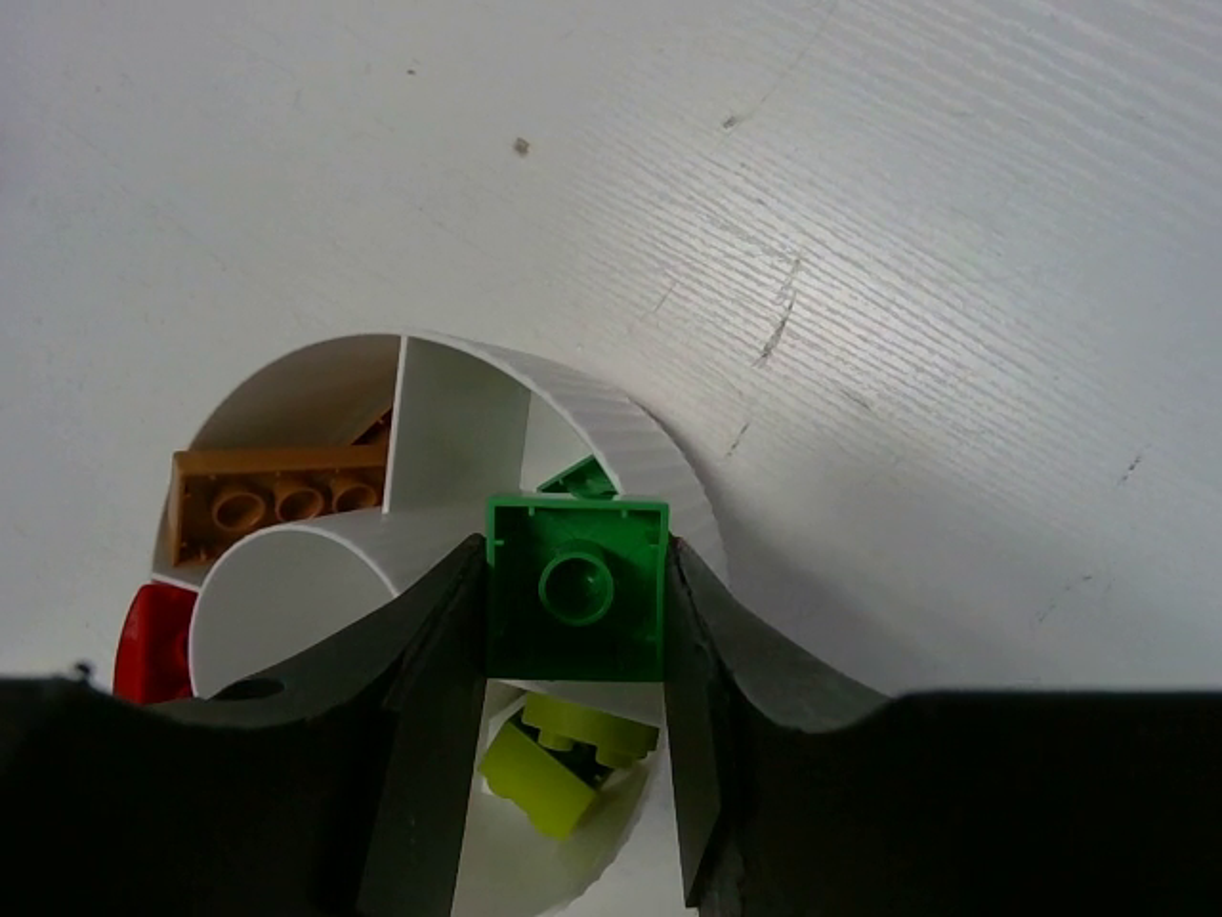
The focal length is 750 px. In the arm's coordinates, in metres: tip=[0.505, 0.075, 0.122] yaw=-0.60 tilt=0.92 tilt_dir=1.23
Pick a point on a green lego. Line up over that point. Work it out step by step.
Green lego: pixel (575, 581)
Going straight down, the gripper lands at: (579, 553)
Error right in the picture ≈ 0.004 m
Error up in the picture ≈ -0.004 m
Picture right, in the arm's axes = (cos(yaw), sin(yaw)) = (cos(-0.60), sin(-0.60)) = (0.825, -0.565)
Picture up, in the arm's axes = (-sin(yaw), cos(yaw)) = (0.565, 0.825)
Move = error right * picture right + error up * picture up = 0.004 * (0.825, -0.565) + (-0.004) * (0.565, 0.825) = (0.001, -0.006) m
Target = tip + move = (0.505, 0.075) + (0.001, -0.006) = (0.506, 0.069) m
Length of the move = sqrt(0.001^2 + (-0.006)^2) = 0.006 m
Lined up to begin with (within 0.02 m)? 0.006 < 0.02, so yes
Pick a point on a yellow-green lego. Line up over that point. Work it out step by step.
Yellow-green lego: pixel (524, 774)
Going straight down, the gripper lands at: (579, 553)
Error right in the picture ≈ -0.034 m
Error up in the picture ≈ -0.068 m
Picture right, in the arm's axes = (cos(yaw), sin(yaw)) = (cos(-0.60), sin(-0.60)) = (0.825, -0.565)
Picture up, in the arm's axes = (-sin(yaw), cos(yaw)) = (0.565, 0.825)
Move = error right * picture right + error up * picture up = -0.034 * (0.825, -0.565) + (-0.068) * (0.565, 0.825) = (-0.066, -0.037) m
Target = tip + move = (0.505, 0.075) + (-0.066, -0.037) = (0.439, 0.038) m
Length of the move = sqrt((-0.066)^2 + (-0.037)^2) = 0.076 m
Lined up to begin with (within 0.02 m)? 0.076 >= 0.02, so no
